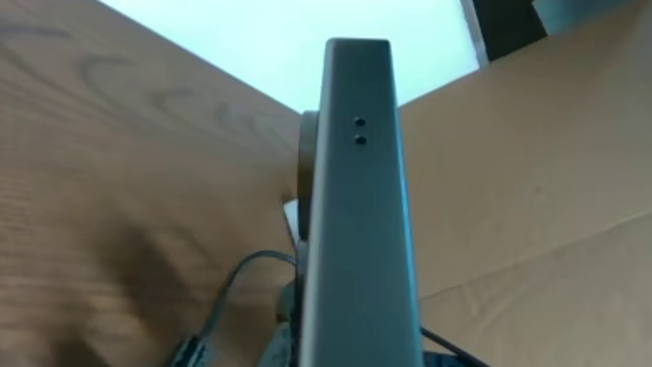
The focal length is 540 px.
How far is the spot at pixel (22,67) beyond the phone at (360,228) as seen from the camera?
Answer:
35.9 cm.
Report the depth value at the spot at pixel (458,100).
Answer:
117.2 cm.
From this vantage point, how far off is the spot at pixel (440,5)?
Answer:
87.2 cm.
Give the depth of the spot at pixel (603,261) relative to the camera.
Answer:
102.2 cm.
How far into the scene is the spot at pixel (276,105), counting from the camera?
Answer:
98.0 cm.
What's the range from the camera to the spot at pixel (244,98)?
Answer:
85.7 cm.
